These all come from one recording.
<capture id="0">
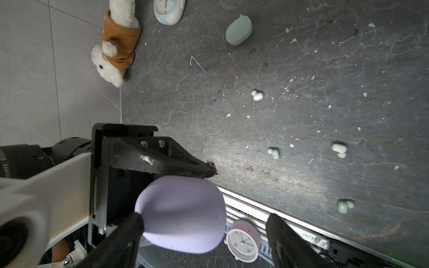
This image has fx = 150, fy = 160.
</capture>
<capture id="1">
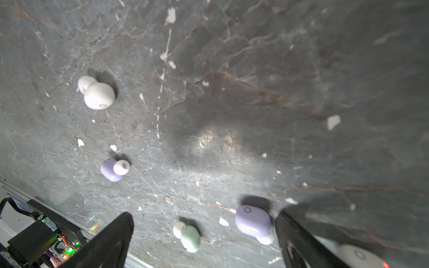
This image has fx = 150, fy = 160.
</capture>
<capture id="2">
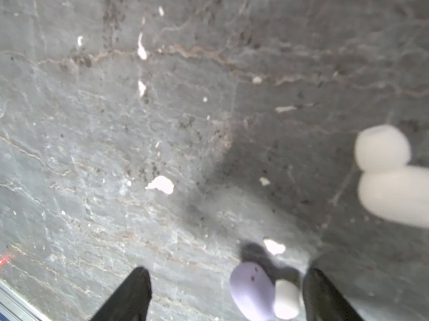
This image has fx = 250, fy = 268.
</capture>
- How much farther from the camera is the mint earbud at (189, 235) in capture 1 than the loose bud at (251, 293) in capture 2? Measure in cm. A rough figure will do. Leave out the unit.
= 4
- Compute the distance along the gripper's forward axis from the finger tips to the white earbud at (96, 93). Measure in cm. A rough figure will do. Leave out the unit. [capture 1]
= 4
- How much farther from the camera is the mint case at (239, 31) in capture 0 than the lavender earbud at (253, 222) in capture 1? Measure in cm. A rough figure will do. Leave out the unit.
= 24
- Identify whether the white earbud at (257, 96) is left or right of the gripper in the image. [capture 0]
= right
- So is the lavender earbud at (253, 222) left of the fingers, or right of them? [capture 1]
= right
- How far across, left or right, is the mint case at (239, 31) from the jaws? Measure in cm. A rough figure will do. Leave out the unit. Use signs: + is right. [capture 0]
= 8
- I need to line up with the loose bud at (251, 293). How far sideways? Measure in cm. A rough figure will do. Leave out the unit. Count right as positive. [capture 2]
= 1
